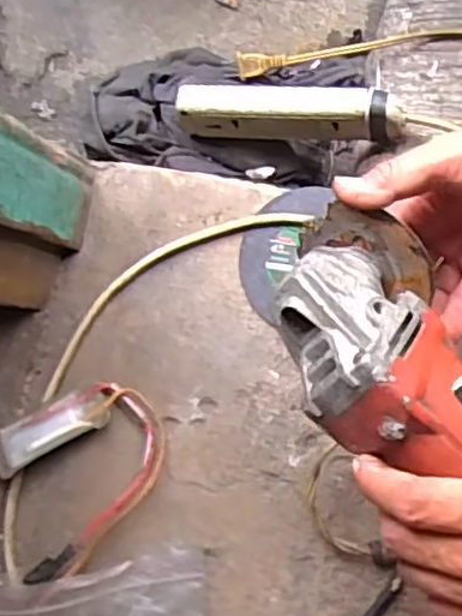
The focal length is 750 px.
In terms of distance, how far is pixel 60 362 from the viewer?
1.853 feet

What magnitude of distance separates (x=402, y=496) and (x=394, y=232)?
0.134m

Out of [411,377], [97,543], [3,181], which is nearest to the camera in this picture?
[411,377]

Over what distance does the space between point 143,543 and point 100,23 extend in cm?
44.2

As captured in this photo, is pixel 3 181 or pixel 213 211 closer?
pixel 3 181

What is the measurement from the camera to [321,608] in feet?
1.728

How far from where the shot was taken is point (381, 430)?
1.219ft

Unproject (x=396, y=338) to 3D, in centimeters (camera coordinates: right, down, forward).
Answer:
(8.2, 1.4, 37.0)

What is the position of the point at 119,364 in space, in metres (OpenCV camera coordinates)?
(-0.076, 0.036, 0.562)

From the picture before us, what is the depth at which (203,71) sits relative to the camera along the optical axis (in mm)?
637

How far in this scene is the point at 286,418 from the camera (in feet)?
1.764

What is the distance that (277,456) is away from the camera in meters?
0.537

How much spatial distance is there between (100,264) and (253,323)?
0.121 m

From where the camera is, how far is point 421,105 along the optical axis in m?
0.574

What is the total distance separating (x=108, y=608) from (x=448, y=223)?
327 mm

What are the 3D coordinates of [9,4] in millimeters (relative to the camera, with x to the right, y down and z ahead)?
(-208, -286, 700)

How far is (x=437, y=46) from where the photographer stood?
57.9 centimetres

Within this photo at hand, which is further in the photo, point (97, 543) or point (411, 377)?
point (97, 543)

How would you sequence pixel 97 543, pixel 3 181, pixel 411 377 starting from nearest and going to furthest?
1. pixel 411 377
2. pixel 3 181
3. pixel 97 543

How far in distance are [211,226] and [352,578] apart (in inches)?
10.00

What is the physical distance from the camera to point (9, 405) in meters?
0.562

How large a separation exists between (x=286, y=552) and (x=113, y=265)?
229mm
